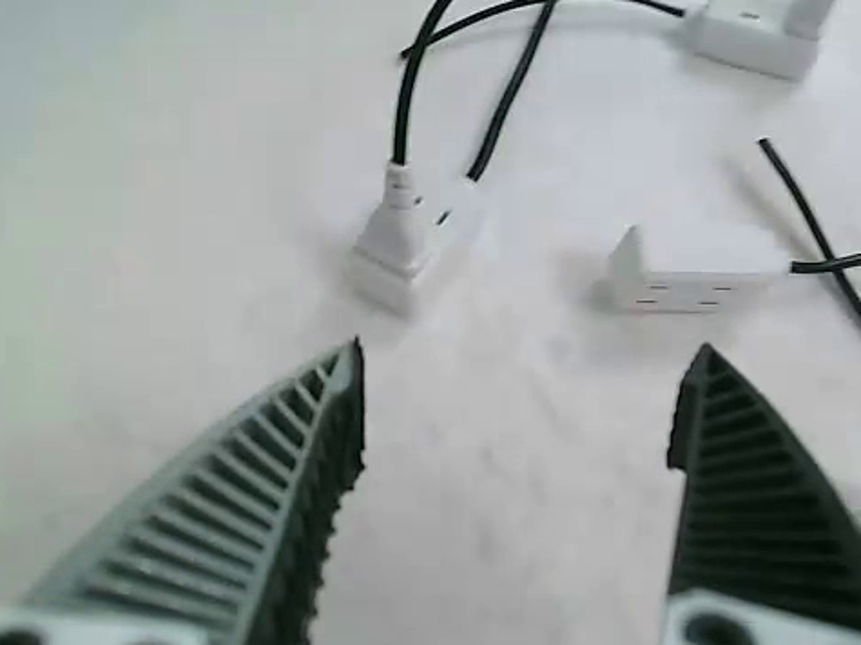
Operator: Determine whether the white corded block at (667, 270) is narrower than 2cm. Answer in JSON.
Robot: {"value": false}
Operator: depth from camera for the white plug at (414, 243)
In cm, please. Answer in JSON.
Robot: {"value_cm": 31.2}
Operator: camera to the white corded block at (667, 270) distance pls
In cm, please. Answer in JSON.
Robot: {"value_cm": 30.3}
